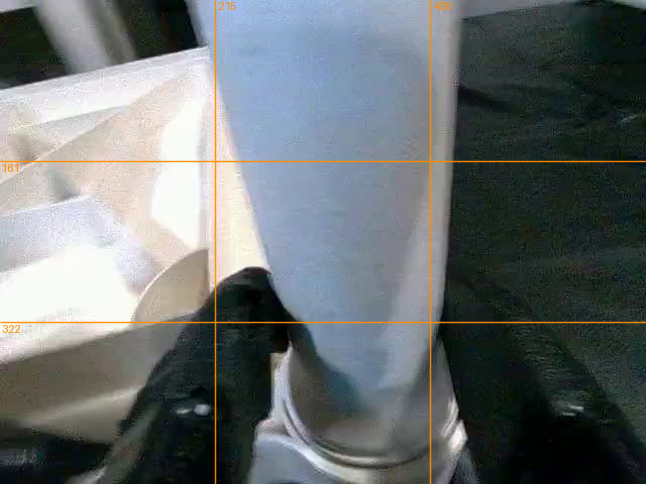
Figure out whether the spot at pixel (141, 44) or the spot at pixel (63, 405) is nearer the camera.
the spot at pixel (63, 405)

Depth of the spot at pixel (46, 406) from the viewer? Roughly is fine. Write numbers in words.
nineteen centimetres

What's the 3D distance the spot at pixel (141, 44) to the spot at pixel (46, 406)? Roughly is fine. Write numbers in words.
fifty-one centimetres

